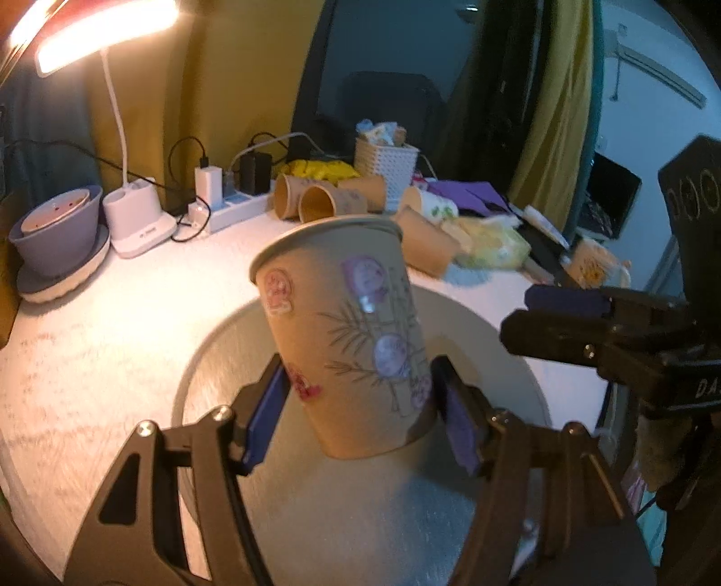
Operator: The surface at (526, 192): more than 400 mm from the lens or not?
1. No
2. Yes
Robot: 2
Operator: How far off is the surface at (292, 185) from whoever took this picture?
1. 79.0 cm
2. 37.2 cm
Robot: 2
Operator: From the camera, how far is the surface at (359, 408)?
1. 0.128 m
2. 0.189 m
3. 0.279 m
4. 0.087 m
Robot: 4
